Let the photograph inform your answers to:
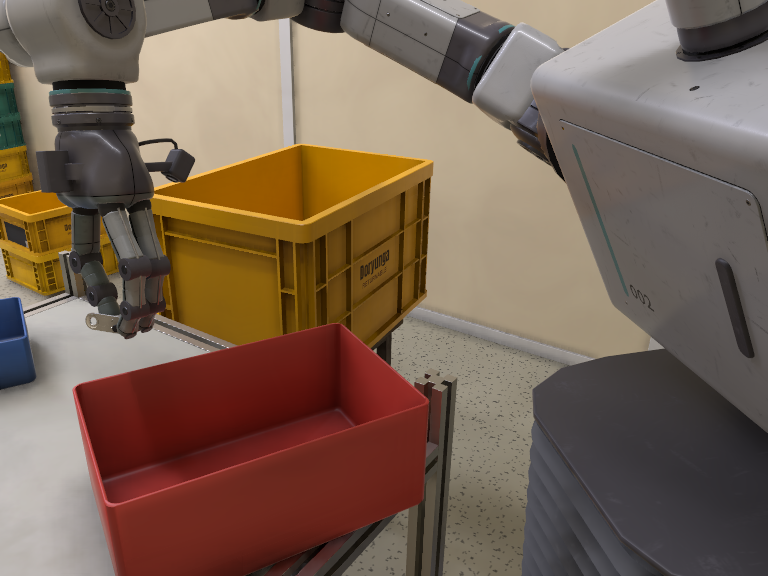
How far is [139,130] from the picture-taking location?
289.0cm

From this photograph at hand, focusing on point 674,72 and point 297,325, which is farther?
point 297,325

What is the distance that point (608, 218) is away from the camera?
1.843 feet

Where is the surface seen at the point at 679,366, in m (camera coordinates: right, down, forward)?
(0.312, 0.083, 0.692)

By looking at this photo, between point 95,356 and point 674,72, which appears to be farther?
point 95,356

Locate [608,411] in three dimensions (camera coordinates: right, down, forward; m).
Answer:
(0.213, 0.117, 0.624)

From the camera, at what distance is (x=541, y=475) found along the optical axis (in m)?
0.638

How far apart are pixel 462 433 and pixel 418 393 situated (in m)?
1.262

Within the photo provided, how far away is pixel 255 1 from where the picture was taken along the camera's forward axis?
709mm

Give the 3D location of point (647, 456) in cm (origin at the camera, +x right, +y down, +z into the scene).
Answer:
(22.6, 14.5, 56.2)

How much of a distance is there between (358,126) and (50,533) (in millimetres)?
1885

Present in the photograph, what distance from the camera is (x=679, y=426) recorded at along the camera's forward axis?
599 millimetres

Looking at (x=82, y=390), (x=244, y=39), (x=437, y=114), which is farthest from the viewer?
(x=244, y=39)

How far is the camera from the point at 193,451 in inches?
23.62

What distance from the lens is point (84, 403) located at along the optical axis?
0.531m

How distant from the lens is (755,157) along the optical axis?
0.327 meters

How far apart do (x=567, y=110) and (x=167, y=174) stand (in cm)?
34.0

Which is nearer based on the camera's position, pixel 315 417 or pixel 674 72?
pixel 674 72

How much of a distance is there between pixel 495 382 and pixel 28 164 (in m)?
2.809

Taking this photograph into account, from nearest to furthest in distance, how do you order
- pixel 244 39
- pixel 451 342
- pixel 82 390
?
pixel 82 390
pixel 451 342
pixel 244 39

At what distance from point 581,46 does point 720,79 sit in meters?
0.198

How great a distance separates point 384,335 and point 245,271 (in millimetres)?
312

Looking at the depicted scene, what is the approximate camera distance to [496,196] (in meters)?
2.034
